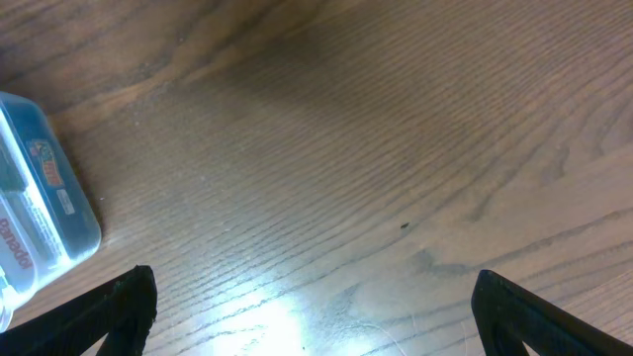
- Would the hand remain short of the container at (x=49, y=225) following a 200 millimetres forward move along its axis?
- No
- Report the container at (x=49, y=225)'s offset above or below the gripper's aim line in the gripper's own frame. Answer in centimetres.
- 3.1 centimetres down
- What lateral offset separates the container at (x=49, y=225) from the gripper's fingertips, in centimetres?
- 15.3 centimetres to the left
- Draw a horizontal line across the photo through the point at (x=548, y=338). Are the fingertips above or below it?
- Above
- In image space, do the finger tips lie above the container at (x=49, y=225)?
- No
